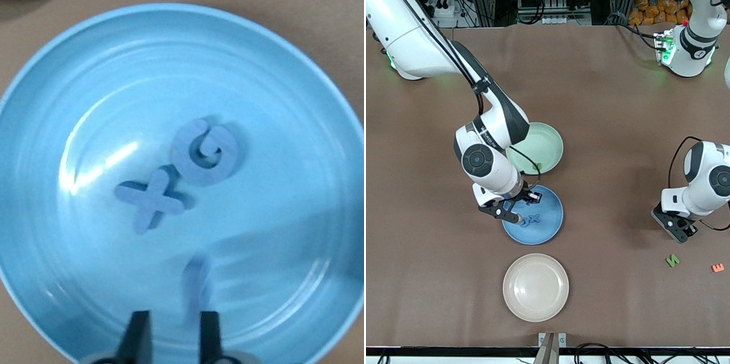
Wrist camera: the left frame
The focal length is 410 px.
**you're the gripper. is the blurred blue letter located at <195, 282> less than 2.5 cm from your fingertips? Write 1 for yes and 0 for no.**
0

